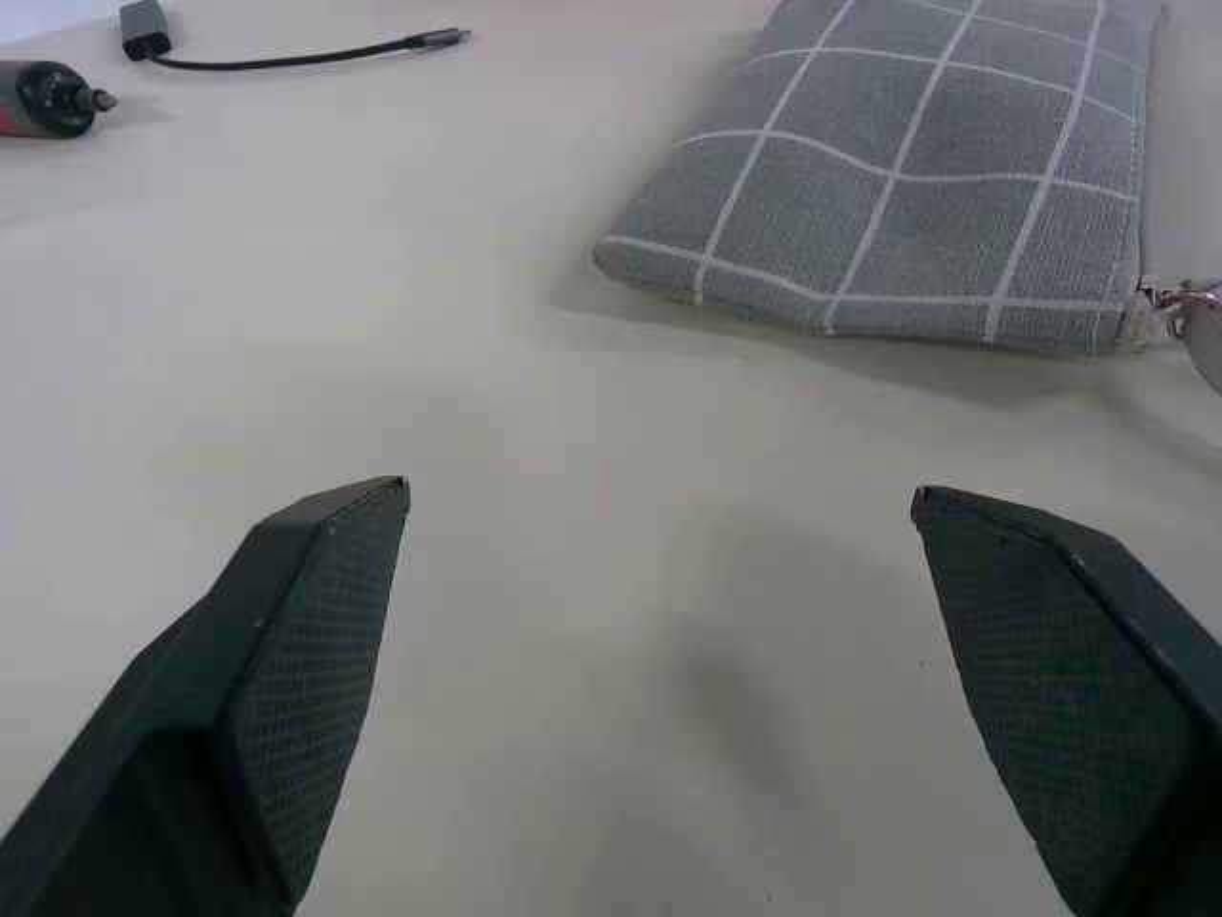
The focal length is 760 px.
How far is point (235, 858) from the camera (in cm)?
6.2
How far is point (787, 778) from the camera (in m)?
0.117
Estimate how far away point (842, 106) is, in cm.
22.4
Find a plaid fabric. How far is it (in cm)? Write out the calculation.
Location: (913, 167)
Opposite edges: (677, 145), (1141, 178)
Span in the image = √((1141 - 677)² + (178 - 145)²) = 465 px
True span ≈ 12.8 cm
Depth = focal length × true span / span in the image = 760 × 12.8 / 465 = 20.9 cm
